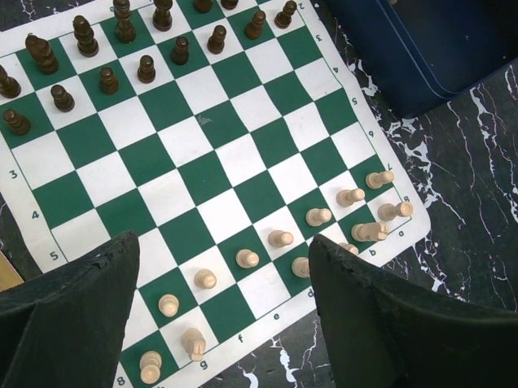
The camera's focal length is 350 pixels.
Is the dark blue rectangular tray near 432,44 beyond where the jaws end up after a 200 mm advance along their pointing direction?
Yes.
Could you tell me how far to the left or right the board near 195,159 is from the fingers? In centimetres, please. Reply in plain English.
For the fingers to line up with the board near 195,159, the hand should shift 2.7 cm to the left.
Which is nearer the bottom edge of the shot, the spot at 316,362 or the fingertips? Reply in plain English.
The spot at 316,362 is nearer the bottom of the shot than the fingertips.
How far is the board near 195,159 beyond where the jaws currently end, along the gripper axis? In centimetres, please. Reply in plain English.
In the gripper's forward direction, the gap from the tips to the board near 195,159 measures 14.2 cm.
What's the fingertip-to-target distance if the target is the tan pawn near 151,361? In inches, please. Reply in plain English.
Right now, the tan pawn near 151,361 is 6.8 in from the gripper tips.
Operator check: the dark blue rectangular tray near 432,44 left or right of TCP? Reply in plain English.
The dark blue rectangular tray near 432,44 lies to the gripper's right.
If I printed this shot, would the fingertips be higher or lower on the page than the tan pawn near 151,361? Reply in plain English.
In the shot, the fingertips appear higher than the tan pawn near 151,361.
